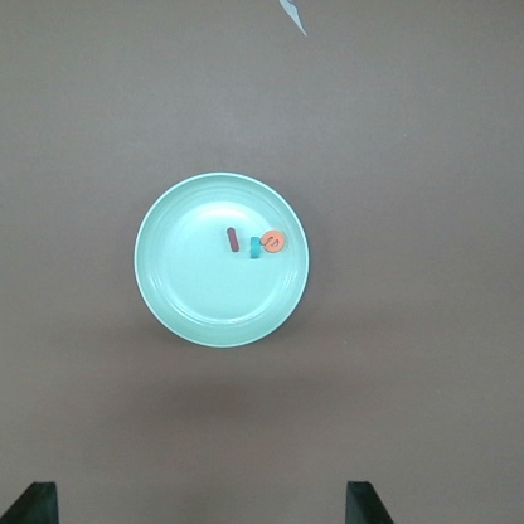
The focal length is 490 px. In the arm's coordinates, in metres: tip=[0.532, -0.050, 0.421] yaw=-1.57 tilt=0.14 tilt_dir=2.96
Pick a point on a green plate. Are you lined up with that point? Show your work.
Green plate: at (218, 296)
Spot straight below the gripper: (234, 281)
Error right in the picture ~ -0.019 m
Error up in the picture ~ -0.017 m
Picture right, in the arm's axes = (cos(yaw), sin(yaw)) = (cos(-1.57), sin(-1.57)) = (0.001, -1.000)
Picture up, in the arm's axes = (-sin(yaw), cos(yaw)) = (1.000, 0.001)
Move = error right * picture right + error up * picture up = -0.019 * (0.001, -1.000) + (-0.017) * (1.000, 0.001) = (-0.017, 0.019) m
Goal = tip + move = (0.532, -0.050) + (-0.017, 0.019) = (0.515, -0.031) m
Length of the move = sqrt((-0.017)**2 + 0.019**2) = 0.025 m
Lined up (within 0.02 m)? 0.025 >= 0.02, so no
